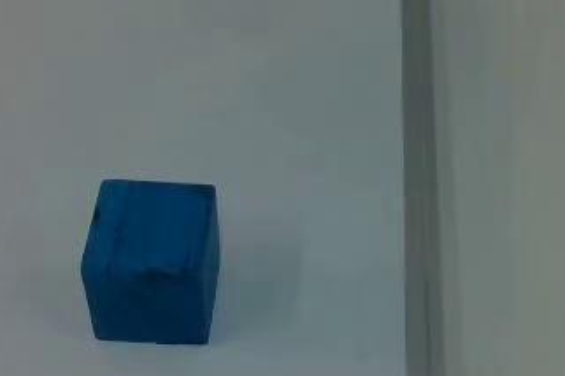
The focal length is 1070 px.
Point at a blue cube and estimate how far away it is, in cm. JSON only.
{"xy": [151, 260], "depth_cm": 42.7}
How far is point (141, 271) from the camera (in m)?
0.424
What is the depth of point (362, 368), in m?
0.457
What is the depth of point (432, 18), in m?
0.619
